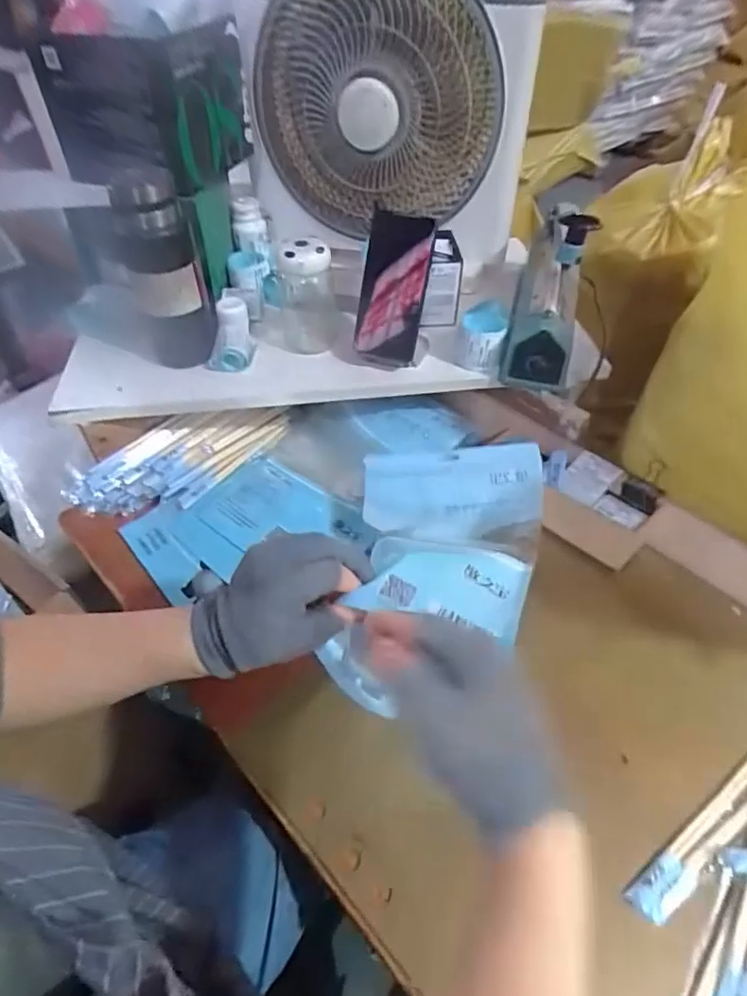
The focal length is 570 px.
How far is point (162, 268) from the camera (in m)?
0.638
